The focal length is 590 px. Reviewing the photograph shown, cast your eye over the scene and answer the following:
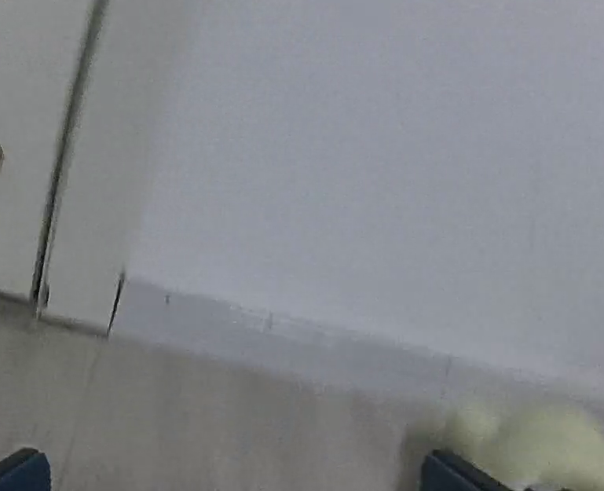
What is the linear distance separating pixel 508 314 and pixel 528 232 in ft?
0.282

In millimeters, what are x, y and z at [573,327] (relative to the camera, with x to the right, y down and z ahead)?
(298, 80, 585)

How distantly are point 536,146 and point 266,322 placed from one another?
29.8 cm

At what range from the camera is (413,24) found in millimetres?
457

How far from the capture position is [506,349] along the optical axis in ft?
1.896

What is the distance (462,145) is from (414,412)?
0.852 feet

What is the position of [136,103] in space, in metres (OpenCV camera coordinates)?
(-0.123, -0.110, 0.424)

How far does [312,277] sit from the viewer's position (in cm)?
51.4

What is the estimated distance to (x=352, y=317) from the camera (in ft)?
1.752

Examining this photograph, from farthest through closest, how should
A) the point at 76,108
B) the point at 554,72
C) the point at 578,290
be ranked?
the point at 578,290, the point at 554,72, the point at 76,108

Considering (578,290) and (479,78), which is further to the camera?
(578,290)

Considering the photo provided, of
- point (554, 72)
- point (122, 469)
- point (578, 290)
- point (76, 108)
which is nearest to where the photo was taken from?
point (122, 469)

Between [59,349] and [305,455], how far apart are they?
0.730ft

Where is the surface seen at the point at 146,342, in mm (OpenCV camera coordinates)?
(-136, 84, 493)

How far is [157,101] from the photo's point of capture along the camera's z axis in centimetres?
42.6

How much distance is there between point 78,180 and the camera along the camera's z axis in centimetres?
43.6

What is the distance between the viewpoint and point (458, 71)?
0.476m

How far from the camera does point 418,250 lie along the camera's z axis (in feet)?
1.717

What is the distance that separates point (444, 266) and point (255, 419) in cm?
22.2

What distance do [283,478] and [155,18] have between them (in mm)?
354

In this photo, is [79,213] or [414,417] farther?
[414,417]

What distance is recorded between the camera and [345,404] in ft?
1.728
